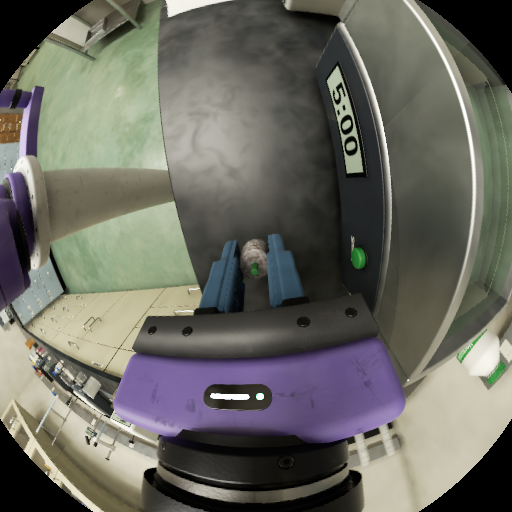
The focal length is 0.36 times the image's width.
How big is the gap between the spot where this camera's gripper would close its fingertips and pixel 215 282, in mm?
59

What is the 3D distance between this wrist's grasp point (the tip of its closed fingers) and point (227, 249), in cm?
2.8

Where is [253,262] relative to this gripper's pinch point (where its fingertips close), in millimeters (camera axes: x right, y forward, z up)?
(-1, -18, -8)

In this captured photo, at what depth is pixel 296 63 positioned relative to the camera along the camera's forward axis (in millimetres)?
122

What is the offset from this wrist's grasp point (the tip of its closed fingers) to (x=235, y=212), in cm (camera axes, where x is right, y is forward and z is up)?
(-2.2, 4.0, 4.4)

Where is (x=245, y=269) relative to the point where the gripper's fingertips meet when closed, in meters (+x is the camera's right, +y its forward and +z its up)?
(-0.008, -0.015, -0.014)

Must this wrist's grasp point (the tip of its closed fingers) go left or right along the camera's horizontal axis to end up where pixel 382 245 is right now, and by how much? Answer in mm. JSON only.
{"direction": "right", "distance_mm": 86}

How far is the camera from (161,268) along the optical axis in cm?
122.3

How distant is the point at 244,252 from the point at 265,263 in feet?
0.058

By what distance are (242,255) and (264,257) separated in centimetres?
1.6

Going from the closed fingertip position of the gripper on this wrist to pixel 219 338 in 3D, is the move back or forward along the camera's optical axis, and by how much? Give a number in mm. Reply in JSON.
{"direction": "back", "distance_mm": 95}

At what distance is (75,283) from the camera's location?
1364mm

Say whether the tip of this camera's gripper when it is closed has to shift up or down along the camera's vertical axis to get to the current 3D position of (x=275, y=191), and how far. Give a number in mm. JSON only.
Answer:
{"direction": "up", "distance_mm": 64}

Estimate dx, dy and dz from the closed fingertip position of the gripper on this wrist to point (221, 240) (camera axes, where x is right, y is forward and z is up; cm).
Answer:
(-3.9, 5.2, 1.4)

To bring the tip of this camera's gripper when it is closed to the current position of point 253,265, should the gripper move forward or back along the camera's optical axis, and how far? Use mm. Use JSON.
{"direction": "back", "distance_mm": 24}

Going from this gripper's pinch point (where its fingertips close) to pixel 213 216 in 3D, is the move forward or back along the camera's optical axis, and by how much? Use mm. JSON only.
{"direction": "forward", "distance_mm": 42}

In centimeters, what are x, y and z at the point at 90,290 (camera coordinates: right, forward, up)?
(-178.3, 137.4, -37.2)

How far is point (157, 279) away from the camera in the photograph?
1.260 metres

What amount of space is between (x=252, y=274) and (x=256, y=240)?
1.48 inches

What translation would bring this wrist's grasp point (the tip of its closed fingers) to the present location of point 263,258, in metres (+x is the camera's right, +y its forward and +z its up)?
(0.006, -0.019, -0.005)
